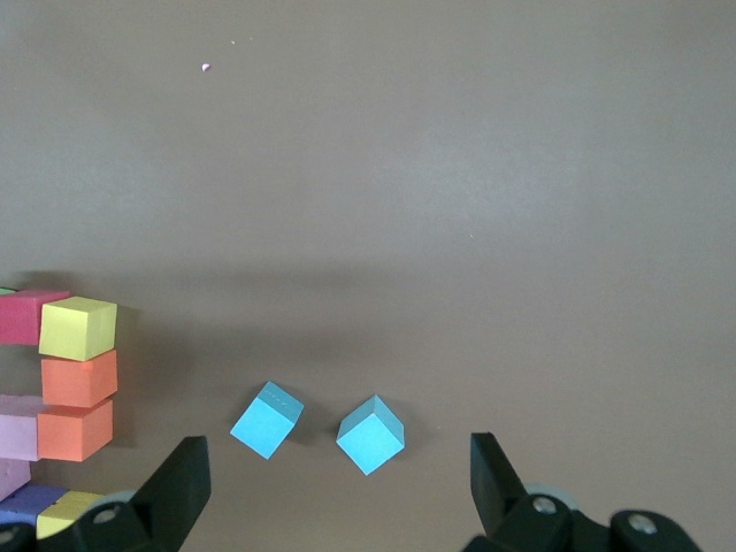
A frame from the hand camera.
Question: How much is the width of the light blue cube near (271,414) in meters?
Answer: 0.078 meters

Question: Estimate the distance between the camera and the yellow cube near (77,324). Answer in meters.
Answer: 0.539 meters

